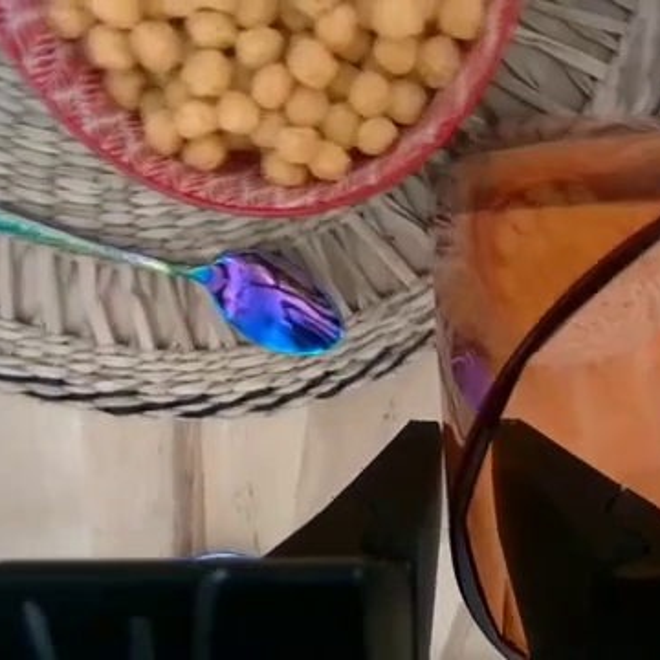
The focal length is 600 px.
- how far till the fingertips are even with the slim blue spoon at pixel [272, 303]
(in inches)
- around 4.0 inches
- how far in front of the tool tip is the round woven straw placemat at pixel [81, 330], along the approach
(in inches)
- around 4.3 inches
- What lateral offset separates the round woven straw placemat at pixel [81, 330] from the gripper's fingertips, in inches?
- left 5.3 inches
